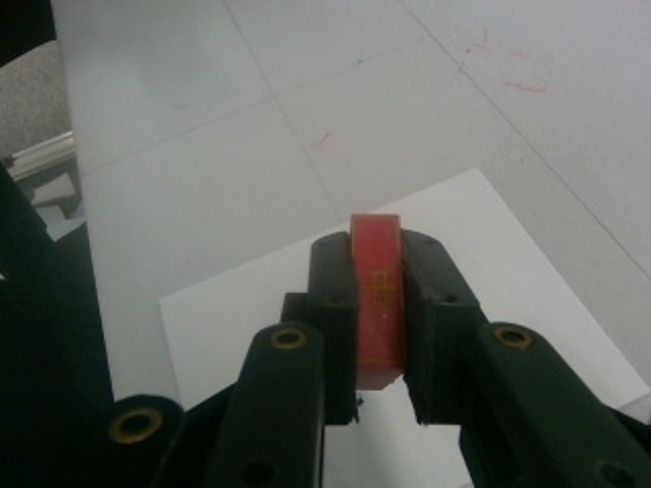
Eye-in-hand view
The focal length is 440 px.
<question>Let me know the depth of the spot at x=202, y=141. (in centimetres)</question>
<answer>about 22.2 cm</answer>
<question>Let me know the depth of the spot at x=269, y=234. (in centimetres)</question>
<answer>about 19.1 cm</answer>
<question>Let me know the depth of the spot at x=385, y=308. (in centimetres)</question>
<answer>about 9.2 cm</answer>
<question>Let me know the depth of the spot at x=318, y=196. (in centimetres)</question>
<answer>about 19.7 cm</answer>
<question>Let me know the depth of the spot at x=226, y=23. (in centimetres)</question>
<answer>about 26.4 cm</answer>
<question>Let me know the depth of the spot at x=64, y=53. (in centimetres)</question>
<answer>about 26.9 cm</answer>
